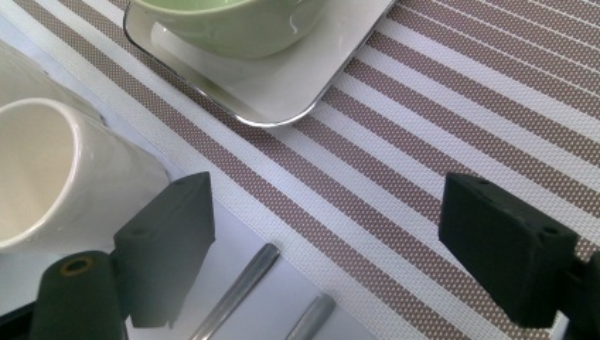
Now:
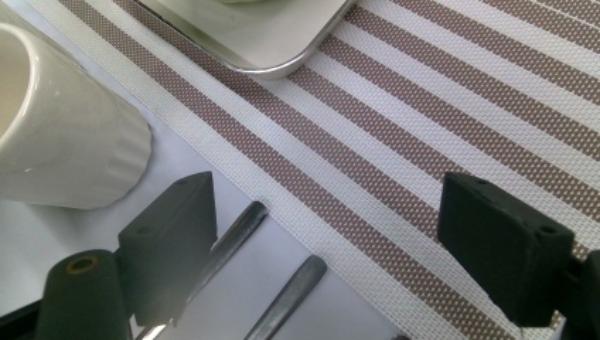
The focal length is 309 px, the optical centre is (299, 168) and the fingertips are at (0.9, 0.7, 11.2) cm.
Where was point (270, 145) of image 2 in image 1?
[280, 189]
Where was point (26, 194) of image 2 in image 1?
[60, 247]
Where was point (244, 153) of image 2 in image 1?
[255, 197]
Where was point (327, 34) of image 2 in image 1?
[329, 87]
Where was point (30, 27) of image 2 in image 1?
[56, 84]
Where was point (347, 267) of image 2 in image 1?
[353, 302]
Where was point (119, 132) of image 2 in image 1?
[142, 184]
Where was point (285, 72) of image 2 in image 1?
[291, 123]
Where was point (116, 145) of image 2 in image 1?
[140, 195]
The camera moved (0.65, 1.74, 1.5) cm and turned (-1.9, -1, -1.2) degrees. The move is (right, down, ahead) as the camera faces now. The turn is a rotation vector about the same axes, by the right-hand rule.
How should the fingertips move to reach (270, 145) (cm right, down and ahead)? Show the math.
In image 1: (280, 189)
Lens distortion: small
Without the rotation = (280, 189) rotated by (1.9, 1, 1.2) degrees = (285, 178)
Shift in y = 178 - 145 = 33 px
Pixels from centre = 178 - 168 = 10 px
Depth = (focal length * move down - pixels from centre * move ahead) / shift = (309 * 1.74 - 10 * 1.5) / 33 = (537.66 - 15) / 33 = 522.66 / 33 = 15.8 cm
Right of the camera = (x - centre x) * depth / focal length = (270 - 299) * 15.8 / 309 = -1.5 cm
Down from the camera = (y - centre y) * depth / focal length = (145 - 168) * 15.8 / 309 = -1.2 cm
Offset = (right, down, depth) - fingertips = (-1.5, -1.2, 15.8) - (0.9, 0.7, 11.2) = (-2.4, -1.9, 4.6) cm
Would closing now pinch that exact spot? no
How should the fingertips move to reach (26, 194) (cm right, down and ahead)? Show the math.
In image 1: (60, 247)
Lens distortion: small
Without the rotation = (60, 247) rotated by (1.9, 1, 1.2) degrees = (69, 230)
Shift in x = 69 - 26 = 43 px
Pixels from centre = 69 - 299 = -230 px
Depth = (focal length * move right - pixels from centre * move ahead) / shift = (309 * 0.65 - (-230) * 1.5) / 43 = (200.85 - (-345)) / 43 = 545.85 / 43 = 12.7 cm
Right of the camera ~ -11.4 cm
Down from the camera ~ 1.1 cm
Offset = (right, down, depth) - fingertips = (-11.4, 1.1, 12.7) - (0.9, 0.7, 11.2) = (-12.3, 0.4, 1.5) cm
Would closing now pinch that exact spot? no
